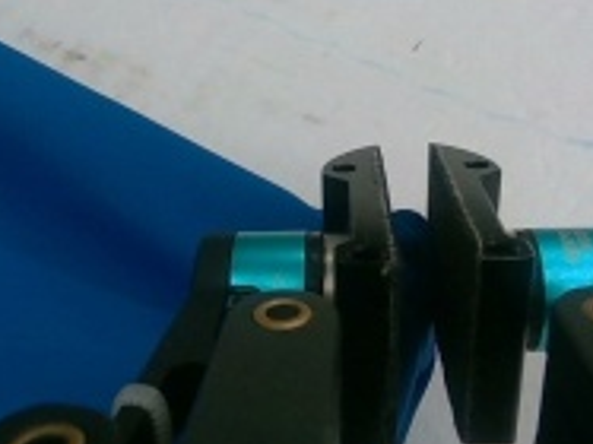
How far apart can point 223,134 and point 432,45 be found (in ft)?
0.21

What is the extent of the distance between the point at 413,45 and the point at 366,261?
127mm

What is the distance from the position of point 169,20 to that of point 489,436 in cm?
16.6

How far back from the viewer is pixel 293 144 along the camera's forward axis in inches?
7.14

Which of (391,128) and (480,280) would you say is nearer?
(480,280)

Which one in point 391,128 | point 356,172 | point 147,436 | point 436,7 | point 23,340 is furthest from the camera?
point 436,7

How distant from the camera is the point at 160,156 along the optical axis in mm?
179

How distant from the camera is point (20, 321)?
6.47 inches

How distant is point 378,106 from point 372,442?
11.6 centimetres

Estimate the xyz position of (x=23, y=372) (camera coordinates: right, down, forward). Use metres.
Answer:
(-0.059, 0.033, 0.153)

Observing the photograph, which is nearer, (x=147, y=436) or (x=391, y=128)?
(x=147, y=436)

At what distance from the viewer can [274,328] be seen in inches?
2.80

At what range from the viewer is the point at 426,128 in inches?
7.07

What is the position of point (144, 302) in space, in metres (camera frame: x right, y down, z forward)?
(-0.035, 0.019, 0.163)

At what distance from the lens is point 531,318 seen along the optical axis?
0.280 ft

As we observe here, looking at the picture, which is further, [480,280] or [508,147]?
[508,147]

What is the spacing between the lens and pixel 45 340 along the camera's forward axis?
0.16 m

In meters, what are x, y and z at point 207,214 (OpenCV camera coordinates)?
(-0.021, -0.002, 0.168)

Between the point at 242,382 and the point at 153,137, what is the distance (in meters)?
0.13

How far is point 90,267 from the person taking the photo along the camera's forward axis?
170 millimetres

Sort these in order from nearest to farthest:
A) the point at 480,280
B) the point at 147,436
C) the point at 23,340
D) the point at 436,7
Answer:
the point at 147,436, the point at 480,280, the point at 23,340, the point at 436,7

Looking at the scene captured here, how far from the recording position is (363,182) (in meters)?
0.10

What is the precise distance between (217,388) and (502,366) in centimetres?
4.1
